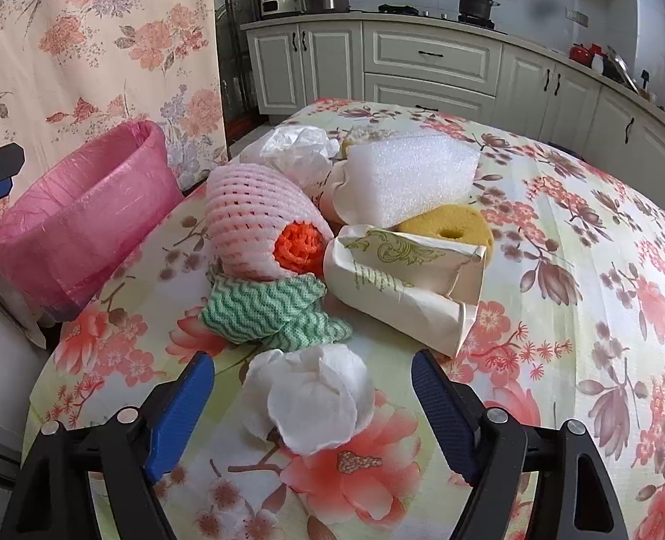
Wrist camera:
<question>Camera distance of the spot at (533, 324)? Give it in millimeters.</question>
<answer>Somewhere near 172 millimeters.</answer>
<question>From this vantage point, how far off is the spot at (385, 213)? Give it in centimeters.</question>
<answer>Estimated at 17.2 centimeters.</answer>
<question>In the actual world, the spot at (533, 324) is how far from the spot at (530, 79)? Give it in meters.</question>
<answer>Around 1.574 meters, point to point.</answer>
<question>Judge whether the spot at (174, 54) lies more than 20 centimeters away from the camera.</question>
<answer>Yes.</answer>
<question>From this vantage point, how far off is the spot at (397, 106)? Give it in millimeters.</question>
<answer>443 millimeters or so.</answer>
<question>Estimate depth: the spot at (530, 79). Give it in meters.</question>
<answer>Somewhere near 1.027 meters.</answer>
